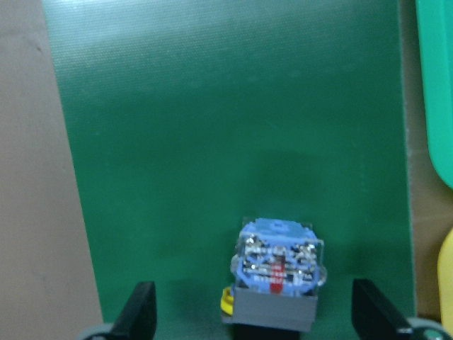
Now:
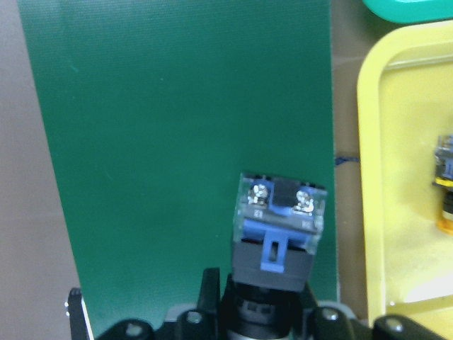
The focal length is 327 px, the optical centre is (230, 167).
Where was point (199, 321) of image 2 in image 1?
on the gripper
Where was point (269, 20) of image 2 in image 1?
[343, 247]
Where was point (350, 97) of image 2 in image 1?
[429, 260]
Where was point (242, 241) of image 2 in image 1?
moved
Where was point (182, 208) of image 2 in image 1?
out of view
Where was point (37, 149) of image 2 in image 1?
[98, 306]
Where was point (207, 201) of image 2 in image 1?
out of view
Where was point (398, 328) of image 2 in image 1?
on the gripper
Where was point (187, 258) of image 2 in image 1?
out of view
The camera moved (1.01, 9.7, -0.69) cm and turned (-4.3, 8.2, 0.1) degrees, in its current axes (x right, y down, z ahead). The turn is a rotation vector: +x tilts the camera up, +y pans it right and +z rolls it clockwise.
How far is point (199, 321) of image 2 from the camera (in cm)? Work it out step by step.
Same point in image 1: it moves with the camera, so can't triangulate
Estimated depth: about 10.9 cm
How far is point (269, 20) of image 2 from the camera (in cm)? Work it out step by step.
Same point in image 1: (343, 247)
Lens distortion: small
With the camera's turn undone = (343, 247) rotated by (4.3, -8.2, -0.1) degrees = (292, 219)
Disparity in y = 219 - 20 = 199 px
Pixels from centre = 219 - 167 = 52 px
Depth = (focal length * move down - pixels from centre * move ahead) / disparity = (327 * 9.7 - 52 * (-0.69)) / 199 = (3171.9 - (-35.88)) / 199 = 3207.78 / 199 = 16.1 cm
